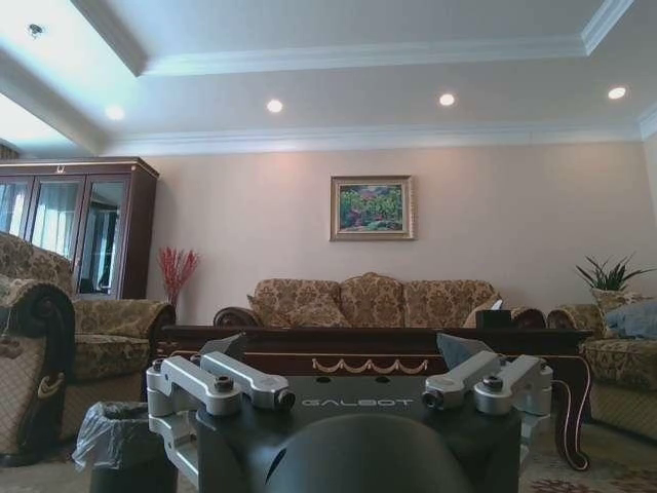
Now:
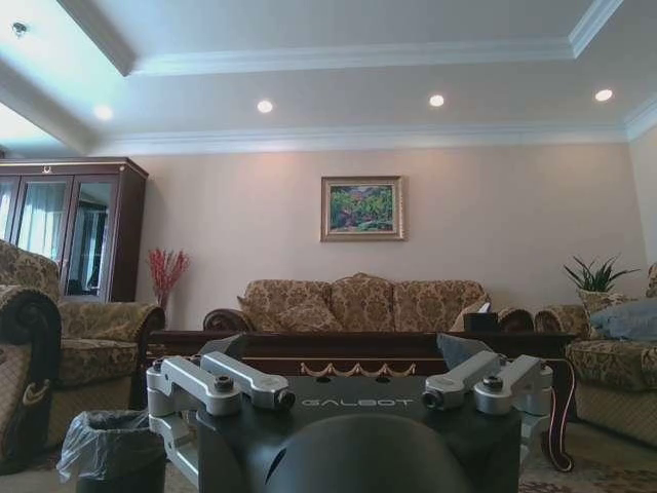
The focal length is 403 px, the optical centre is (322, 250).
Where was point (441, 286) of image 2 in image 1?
[452, 285]
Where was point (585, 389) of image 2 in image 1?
[600, 388]
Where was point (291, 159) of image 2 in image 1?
[300, 159]
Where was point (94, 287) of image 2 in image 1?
[105, 286]
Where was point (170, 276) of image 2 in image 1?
[180, 275]
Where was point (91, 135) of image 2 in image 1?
[103, 135]
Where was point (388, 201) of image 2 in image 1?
[398, 201]
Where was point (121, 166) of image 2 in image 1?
[133, 166]
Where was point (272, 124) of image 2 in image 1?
[281, 124]
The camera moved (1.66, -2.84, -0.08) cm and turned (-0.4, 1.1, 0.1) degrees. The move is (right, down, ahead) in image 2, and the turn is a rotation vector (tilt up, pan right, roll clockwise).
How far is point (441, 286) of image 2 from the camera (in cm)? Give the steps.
Match in image 1: (452, 285)
Lens distortion: small
Corrected for the turn = (452, 285) rotated by (0.4, -1.1, -0.1) degrees = (443, 282)
Disparity in y = 282 - 286 = -4 px, too small to triangulate
Estimated depth ≈ 341.1 cm
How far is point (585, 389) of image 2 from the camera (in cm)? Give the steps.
Match in image 1: (600, 388)
Lens distortion: small
Corrected for the turn = (600, 388) rotated by (0.4, -1.1, -0.1) degrees = (588, 383)
Disparity in y = 383 - 389 = -6 px, too small to triangulate
Estimated depth ≈ 211.9 cm
